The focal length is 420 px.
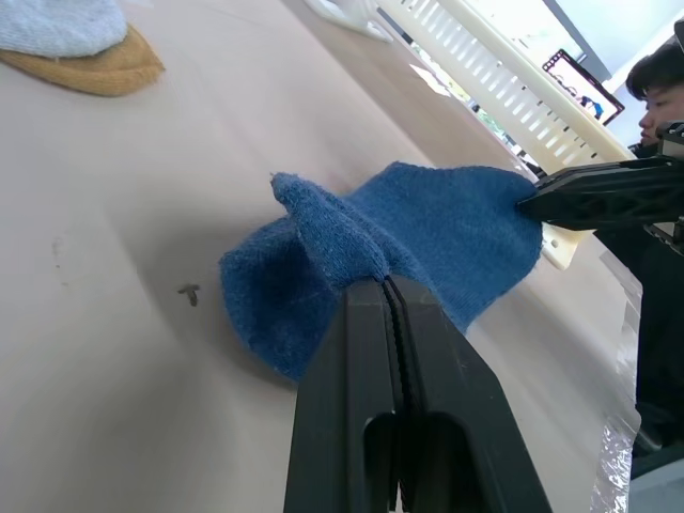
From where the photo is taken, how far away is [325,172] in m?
0.24

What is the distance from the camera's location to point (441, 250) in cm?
18.9

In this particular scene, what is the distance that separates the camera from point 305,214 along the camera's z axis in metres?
0.11

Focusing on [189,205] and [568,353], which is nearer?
[189,205]

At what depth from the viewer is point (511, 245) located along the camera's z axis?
0.654 feet

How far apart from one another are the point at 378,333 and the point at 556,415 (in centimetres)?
19.6

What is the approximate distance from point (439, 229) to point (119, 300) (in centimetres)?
13.5

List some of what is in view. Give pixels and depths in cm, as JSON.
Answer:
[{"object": "basket", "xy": [503, 86], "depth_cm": 32.8}, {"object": "blue sock", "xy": [428, 235], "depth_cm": 19.2}]

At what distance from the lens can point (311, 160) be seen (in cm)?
23.9

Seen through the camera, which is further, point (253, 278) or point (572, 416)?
point (572, 416)

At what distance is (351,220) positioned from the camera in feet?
0.36

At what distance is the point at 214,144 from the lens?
7.65 inches

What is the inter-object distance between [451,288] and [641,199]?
0.10 metres

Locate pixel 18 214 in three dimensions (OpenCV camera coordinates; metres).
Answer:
(-0.091, -0.013, 0.119)

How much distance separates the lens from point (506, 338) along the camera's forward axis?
24.0 cm

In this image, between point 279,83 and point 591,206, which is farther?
point 279,83

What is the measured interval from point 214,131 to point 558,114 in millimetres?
253

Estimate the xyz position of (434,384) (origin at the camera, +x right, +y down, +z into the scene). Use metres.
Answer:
(0.014, 0.018, 0.061)
